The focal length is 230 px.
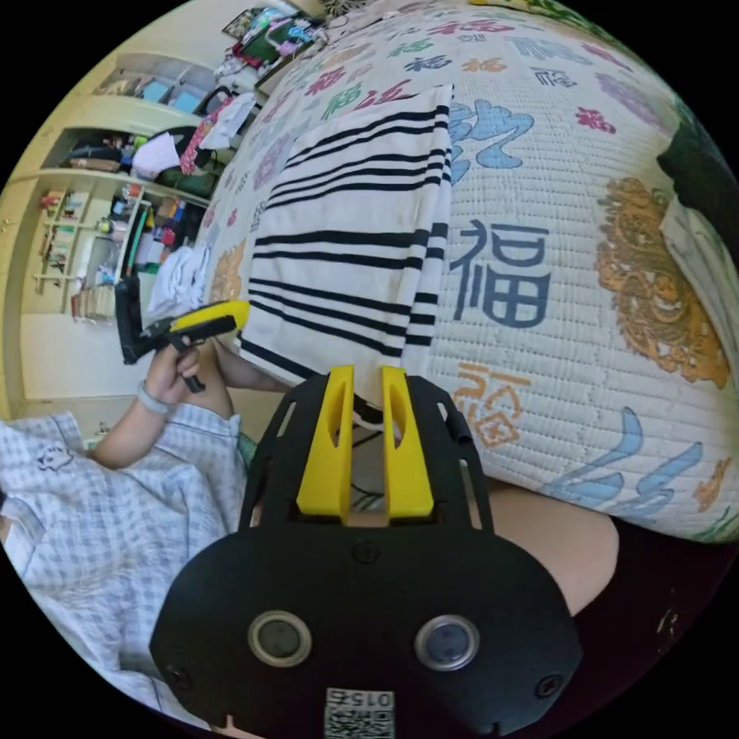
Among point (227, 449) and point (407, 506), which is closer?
point (407, 506)

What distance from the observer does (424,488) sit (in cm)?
6.2

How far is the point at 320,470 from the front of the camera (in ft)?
0.224

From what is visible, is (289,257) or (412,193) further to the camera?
(289,257)

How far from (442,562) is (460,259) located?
209 millimetres

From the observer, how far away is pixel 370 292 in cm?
20.9

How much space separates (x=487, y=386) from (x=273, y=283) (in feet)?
0.937

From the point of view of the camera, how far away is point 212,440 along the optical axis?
1.321 ft

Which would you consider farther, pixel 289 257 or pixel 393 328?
pixel 289 257

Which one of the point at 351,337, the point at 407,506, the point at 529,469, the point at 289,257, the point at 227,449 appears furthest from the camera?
the point at 227,449

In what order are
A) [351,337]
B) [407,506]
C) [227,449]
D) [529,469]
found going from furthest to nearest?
[227,449] → [351,337] → [529,469] → [407,506]

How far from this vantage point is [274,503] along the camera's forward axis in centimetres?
5.8

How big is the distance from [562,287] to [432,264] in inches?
4.41

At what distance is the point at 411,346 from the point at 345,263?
0.363 feet

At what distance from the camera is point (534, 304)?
5.88 inches

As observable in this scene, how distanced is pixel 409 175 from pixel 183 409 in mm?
568

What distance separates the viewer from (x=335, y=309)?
0.755 ft

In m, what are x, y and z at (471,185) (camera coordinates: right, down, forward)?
(0.098, -0.178, 0.169)

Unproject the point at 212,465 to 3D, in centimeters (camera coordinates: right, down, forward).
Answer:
(-31.1, 18.8, 36.8)

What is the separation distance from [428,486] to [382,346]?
0.486ft

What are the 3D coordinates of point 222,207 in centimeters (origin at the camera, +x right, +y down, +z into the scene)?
(-47.3, -52.8, 55.1)

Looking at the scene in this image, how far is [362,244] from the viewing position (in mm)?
212

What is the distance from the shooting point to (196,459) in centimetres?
36.3
